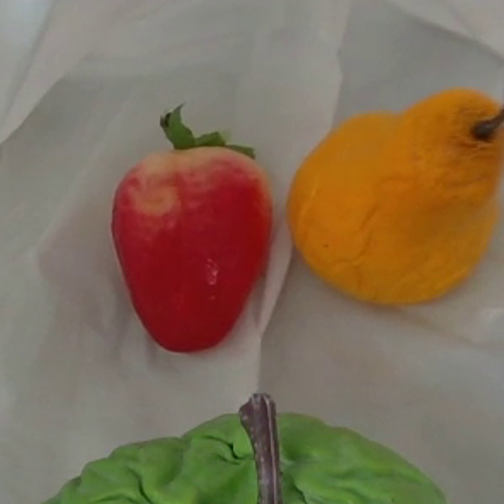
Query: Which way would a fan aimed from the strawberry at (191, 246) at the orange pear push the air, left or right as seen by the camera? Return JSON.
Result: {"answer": "right"}
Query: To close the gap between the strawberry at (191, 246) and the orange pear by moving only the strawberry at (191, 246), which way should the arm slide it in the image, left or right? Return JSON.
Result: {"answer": "right"}
